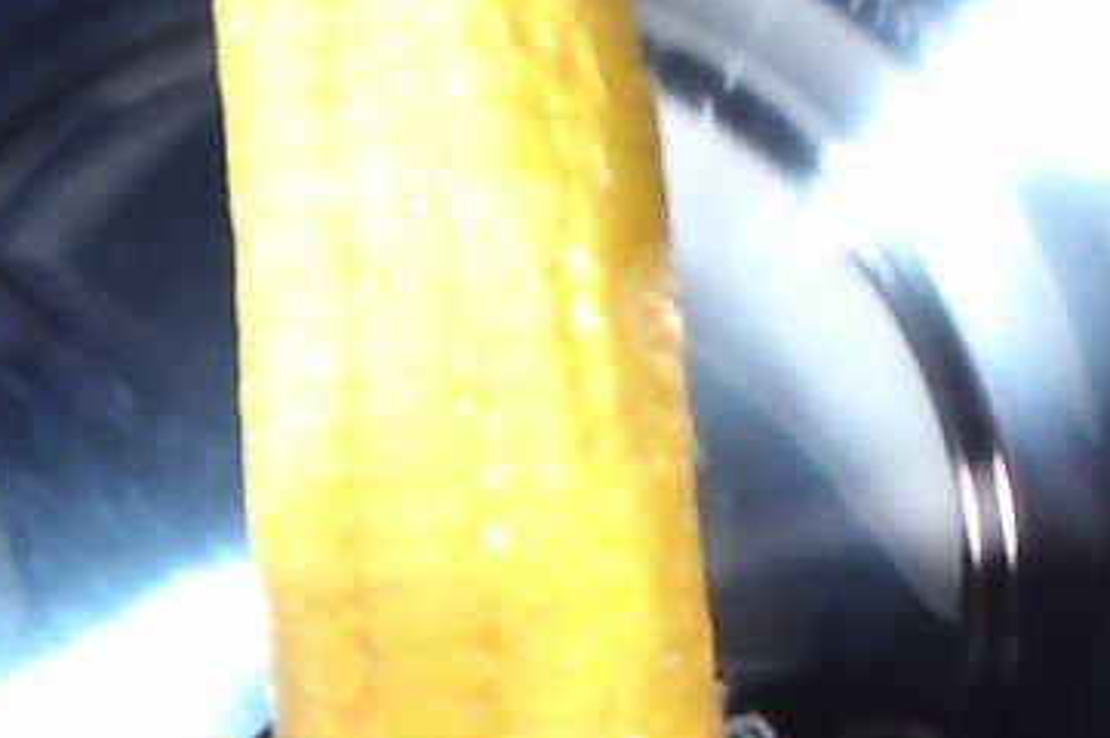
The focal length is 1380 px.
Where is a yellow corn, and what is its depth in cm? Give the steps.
Location: (487, 524)
Endpoints: (245, 495), (693, 468)
Apparent size = √((693 − 245)² + (495 − 468)²) = 449 px
Actual size ≈ 3.5 cm
Distance = focal length × actual size / apparent size = 1380 × 3.5 / 449 = 10.8 cm
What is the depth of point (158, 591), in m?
0.172
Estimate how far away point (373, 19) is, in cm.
10.4
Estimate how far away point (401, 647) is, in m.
0.099
